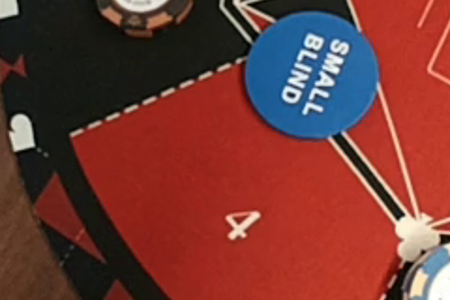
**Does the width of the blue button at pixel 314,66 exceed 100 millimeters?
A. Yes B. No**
B

